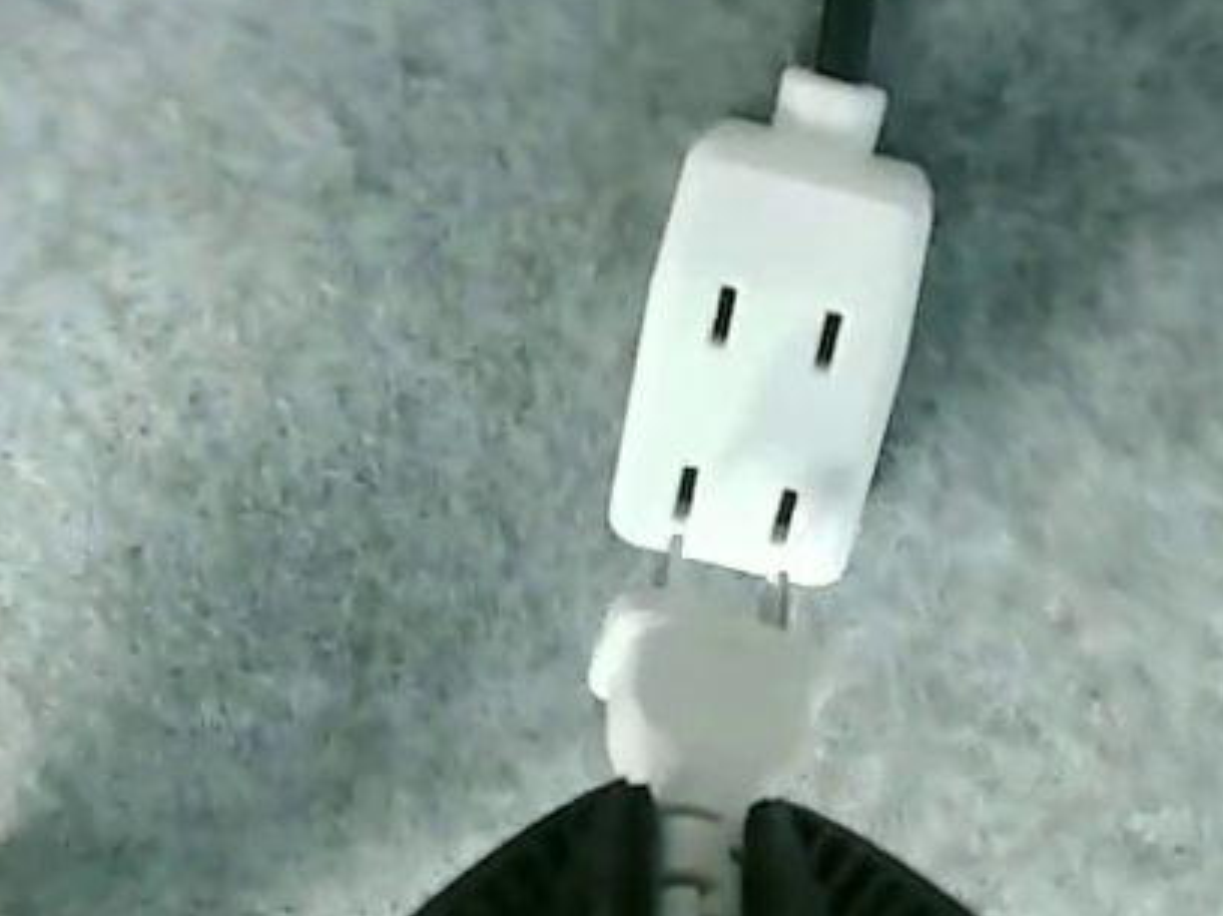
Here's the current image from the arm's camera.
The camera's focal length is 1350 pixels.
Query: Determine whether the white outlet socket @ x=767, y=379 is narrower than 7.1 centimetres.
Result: Yep.
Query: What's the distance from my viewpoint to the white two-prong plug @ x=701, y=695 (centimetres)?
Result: ~13.1 centimetres.
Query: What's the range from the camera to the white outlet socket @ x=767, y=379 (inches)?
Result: ~5.9 inches.
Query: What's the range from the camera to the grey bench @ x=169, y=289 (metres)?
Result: ~0.170 metres.
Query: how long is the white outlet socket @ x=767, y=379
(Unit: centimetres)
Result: ~5.5 centimetres.
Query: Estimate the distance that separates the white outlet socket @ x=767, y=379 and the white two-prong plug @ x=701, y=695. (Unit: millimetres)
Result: ~38 millimetres.
